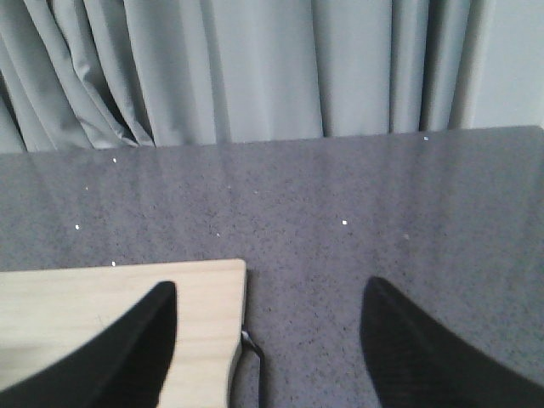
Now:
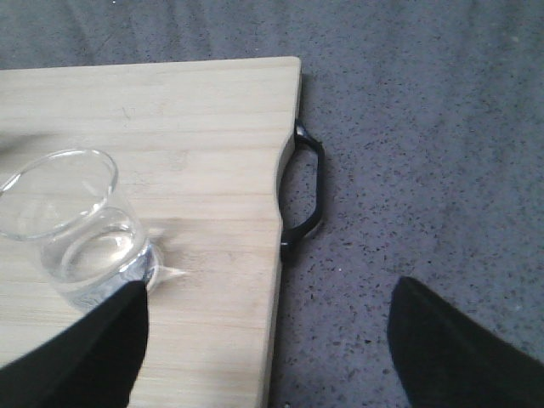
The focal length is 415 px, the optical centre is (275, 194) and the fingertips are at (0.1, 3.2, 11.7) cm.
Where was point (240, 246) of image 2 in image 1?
out of view
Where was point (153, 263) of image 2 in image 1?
out of view
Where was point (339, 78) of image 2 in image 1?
[276, 274]
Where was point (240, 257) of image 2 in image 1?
out of view
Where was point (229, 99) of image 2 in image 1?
[189, 306]
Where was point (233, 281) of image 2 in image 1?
out of view
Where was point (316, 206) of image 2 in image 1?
out of view
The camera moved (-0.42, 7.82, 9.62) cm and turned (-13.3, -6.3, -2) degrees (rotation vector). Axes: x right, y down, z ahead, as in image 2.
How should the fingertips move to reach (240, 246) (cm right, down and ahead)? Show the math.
Match in image 1: out of view, so can't triangulate
Estimated depth ≈ 20.8 cm
Right of the camera = (x - centre x) * depth / focal length = (240 - 275) * 20.8 / 415 = -1.8 cm
Down from the camera = (y - centre y) * depth / focal length = (246 - 194) * 20.8 / 415 = 2.6 cm
Offset = (right, down, depth) - fingertips = (-1.8, 2.6, 20.8) - (0.1, 3.2, 11.7) = (-1.9, -0.6, 9.1) cm
If I closed now, would that point be between the fingertips? no
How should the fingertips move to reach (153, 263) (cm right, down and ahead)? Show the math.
Match in image 1: out of view, so can't triangulate
Estimated depth ≈ 20.1 cm
Right of the camera = (x - centre x) * depth / focal length = (153 - 275) * 20.1 / 415 = -5.9 cm
Down from the camera = (y - centre y) * depth / focal length = (263 - 194) * 20.1 / 415 = 3.3 cm
Offset = (right, down, depth) - fingertips = (-5.9, 3.3, 20.1) - (0.1, 3.2, 11.7) = (-6.0, 0.1, 8.4) cm
If I closed now, would that point be between the fingertips? no
